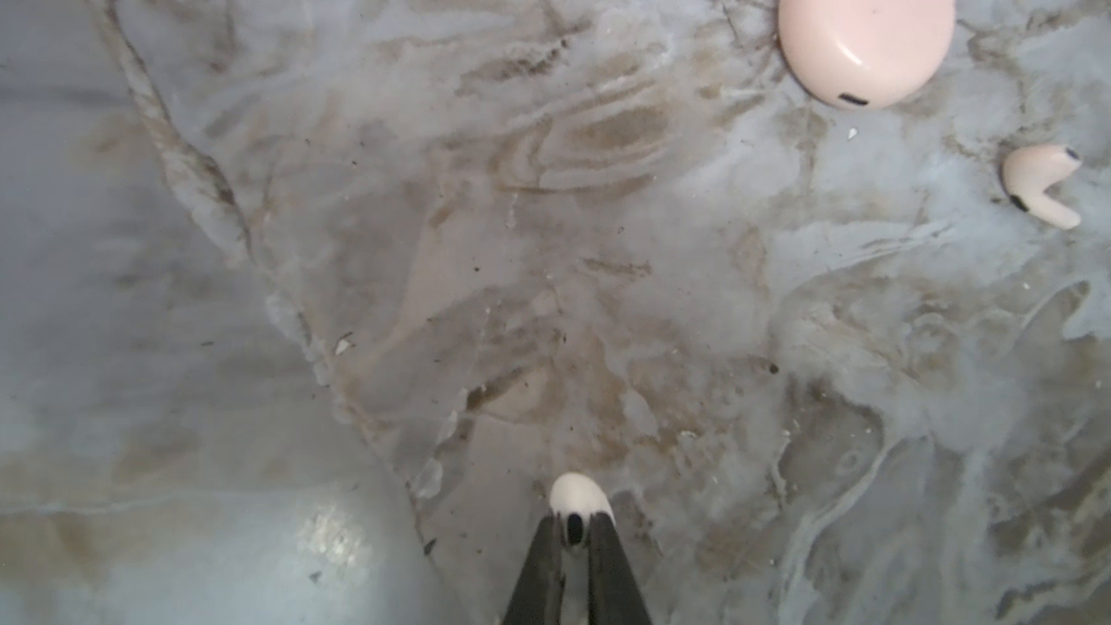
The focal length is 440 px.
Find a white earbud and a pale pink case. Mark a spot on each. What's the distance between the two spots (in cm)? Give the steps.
White earbud: at (1035, 167), depth ~ 13.4 cm
Pale pink case: at (867, 2), depth ~ 11.6 cm
Difference in the image plane ~ 7.4 cm
Depth difference = 13.4 - 11.6 = 1.8 cm
Distance = sqrt(difference in the image plane**2 + depth difference**2) = sqrt(7.4**2 + 1.8**2) = 7.6 cm
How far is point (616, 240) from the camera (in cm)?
11.7
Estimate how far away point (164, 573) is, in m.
0.093
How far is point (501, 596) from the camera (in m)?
0.104
